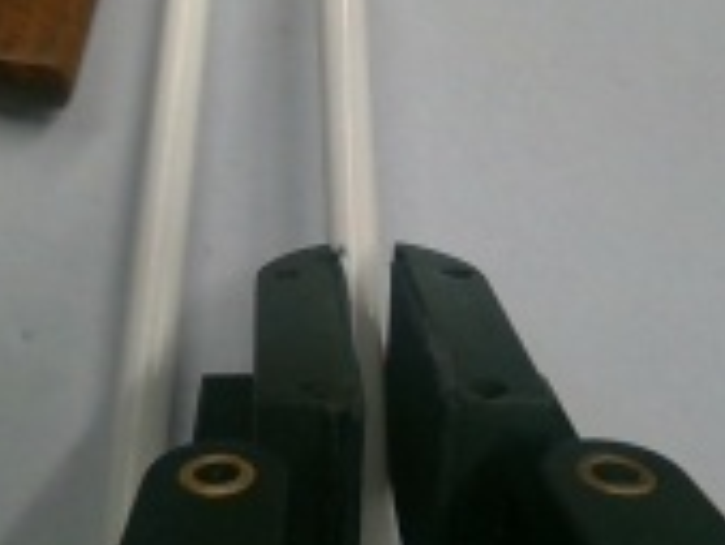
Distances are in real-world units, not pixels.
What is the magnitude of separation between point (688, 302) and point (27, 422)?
96mm

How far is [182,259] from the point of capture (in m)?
0.13

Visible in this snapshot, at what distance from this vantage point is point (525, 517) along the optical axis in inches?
2.93

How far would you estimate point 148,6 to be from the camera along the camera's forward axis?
14.6 centimetres

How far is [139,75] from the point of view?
5.52 inches

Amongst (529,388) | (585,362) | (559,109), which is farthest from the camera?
(559,109)

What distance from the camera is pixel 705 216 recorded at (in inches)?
6.00

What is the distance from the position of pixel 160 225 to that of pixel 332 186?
0.082 feet

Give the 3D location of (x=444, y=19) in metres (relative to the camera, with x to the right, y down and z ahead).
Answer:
(0.013, -0.043, 0.159)

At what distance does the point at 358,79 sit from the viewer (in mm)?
145

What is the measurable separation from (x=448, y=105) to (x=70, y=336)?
0.07 meters

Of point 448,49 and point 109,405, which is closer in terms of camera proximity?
point 109,405

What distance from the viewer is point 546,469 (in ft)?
0.24

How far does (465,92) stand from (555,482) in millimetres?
94

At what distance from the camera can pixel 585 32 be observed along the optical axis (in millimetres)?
165

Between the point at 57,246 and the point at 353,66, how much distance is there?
0.175 feet

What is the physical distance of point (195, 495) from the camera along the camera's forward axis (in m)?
0.07

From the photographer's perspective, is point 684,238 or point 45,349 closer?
point 45,349

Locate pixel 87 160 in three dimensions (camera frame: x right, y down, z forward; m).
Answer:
(-0.040, -0.016, 0.132)

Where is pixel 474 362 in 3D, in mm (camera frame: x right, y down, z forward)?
(9, 8, 83)

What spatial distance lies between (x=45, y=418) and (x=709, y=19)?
0.13 metres

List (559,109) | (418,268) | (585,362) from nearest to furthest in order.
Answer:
(418,268) → (585,362) → (559,109)

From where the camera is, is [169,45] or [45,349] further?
[169,45]
